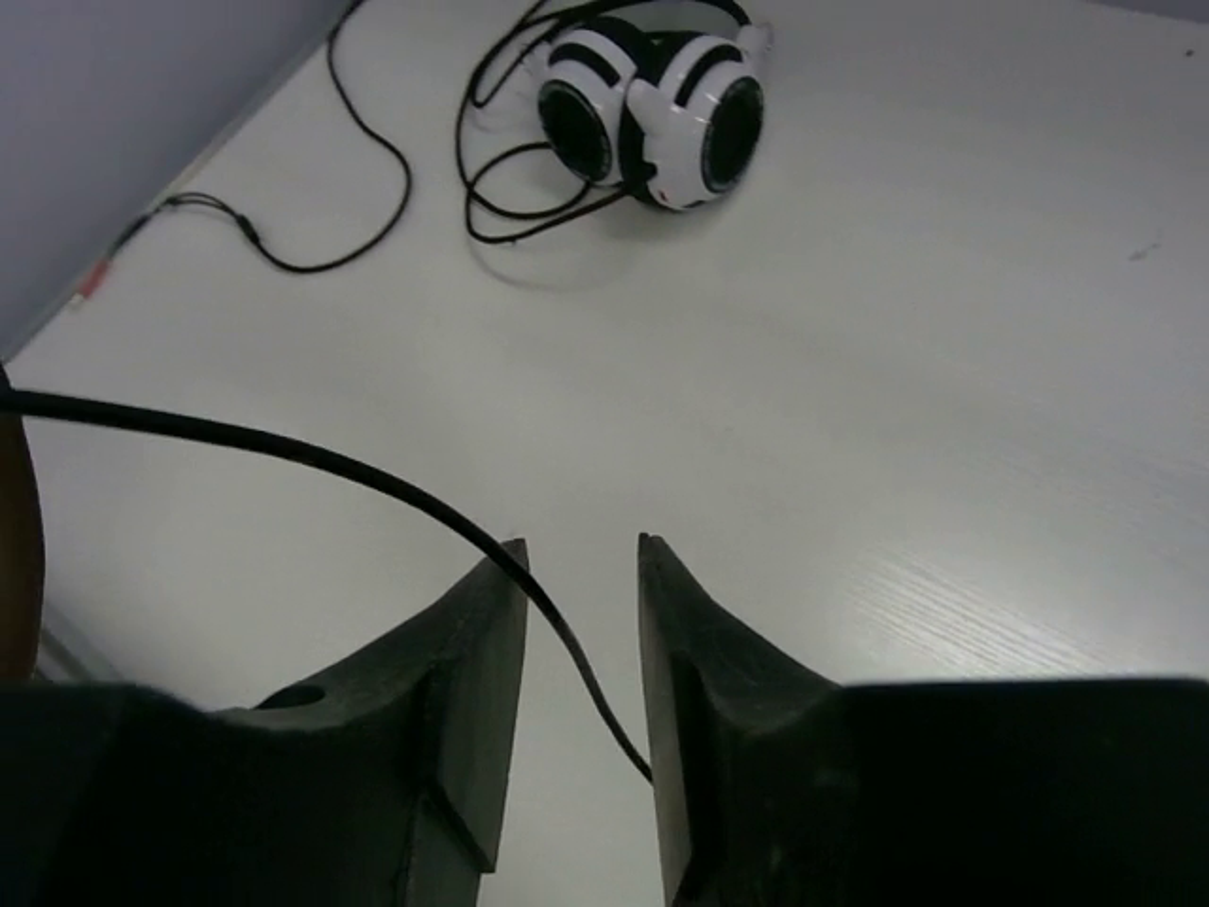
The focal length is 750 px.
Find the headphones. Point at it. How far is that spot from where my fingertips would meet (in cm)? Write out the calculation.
Where the fingertips would meet: pixel (581, 555), depth ≈ 14.9 cm
Headphones: pixel (652, 114), depth ≈ 41.1 cm
Ahead = object depth - fingertip depth = 41.1 - 14.9 = 26.2 cm
Right of the fingertips ≈ 3.0 cm
Down from the fingertips ≈ -21.0 cm
Total distance = sqrt(ahead^2 + right^2 + down^2) = sqrt(26.2^2 + 3.0^2 + (-21.0)^2) = 33.7 cm
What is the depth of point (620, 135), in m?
0.431
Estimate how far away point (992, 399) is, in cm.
39.2
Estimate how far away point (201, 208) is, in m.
0.590
